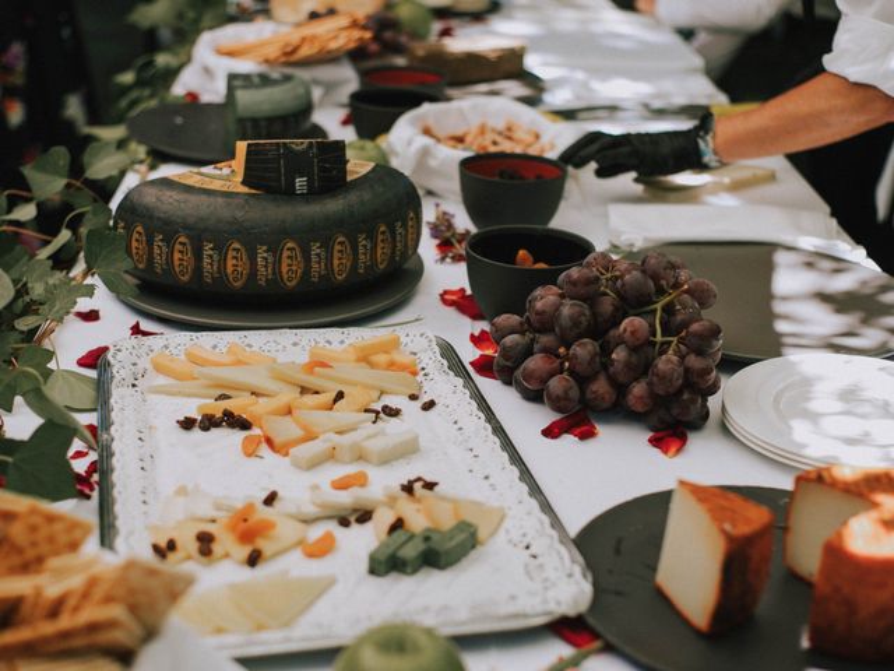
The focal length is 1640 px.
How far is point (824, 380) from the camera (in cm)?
146.1
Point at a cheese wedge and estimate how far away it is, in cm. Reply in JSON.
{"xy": [714, 557], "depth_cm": 113.4}
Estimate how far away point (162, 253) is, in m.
1.568
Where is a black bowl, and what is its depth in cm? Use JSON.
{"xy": [511, 277], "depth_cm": 154.6}
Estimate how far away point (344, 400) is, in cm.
141.0
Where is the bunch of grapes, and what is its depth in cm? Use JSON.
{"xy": [616, 341], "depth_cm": 139.9}
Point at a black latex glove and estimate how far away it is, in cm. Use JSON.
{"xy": [636, 153], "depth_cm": 199.9}
